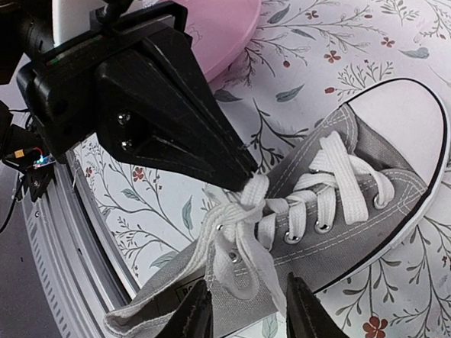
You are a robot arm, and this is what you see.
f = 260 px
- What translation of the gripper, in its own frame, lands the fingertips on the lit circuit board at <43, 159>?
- left by 31.4 cm, down by 5.4 cm, forward by 22.6 cm
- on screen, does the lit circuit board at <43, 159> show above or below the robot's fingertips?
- above
